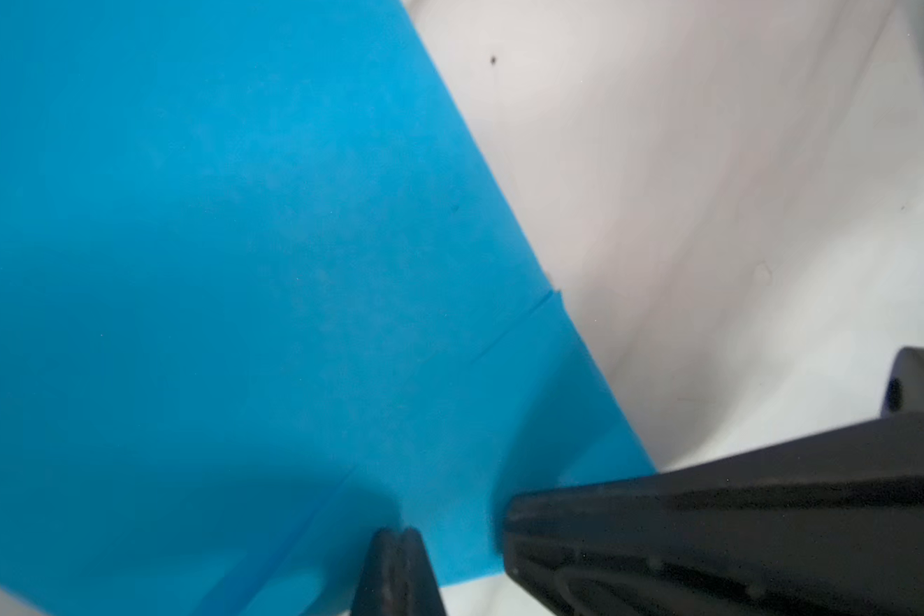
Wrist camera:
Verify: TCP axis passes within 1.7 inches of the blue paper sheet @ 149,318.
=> No.
